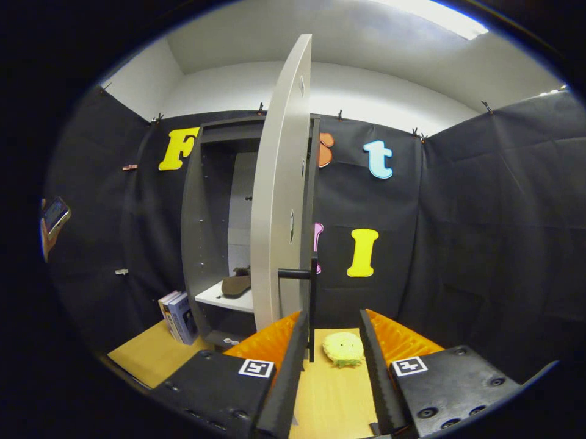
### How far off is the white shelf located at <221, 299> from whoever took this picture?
Depth: 55.4 cm.

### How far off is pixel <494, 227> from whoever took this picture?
Depth: 47.6 cm.

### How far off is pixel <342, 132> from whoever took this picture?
Depth: 106.3 cm.

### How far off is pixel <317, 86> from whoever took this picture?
Depth: 111.4 cm.

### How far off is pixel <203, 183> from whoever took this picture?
Depth: 62.2 cm.

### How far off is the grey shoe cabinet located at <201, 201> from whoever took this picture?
Depth: 62.5 cm.

